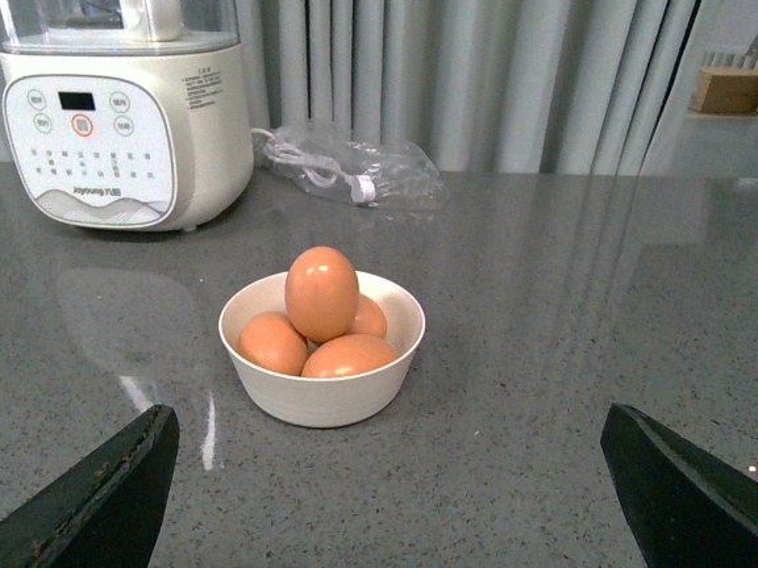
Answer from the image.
To line up with the egg located at (x=321, y=295), the gripper must shift left.
In the gripper's forward direction, the gap from the tips to the egg located at (x=321, y=295) measures seventeen centimetres.
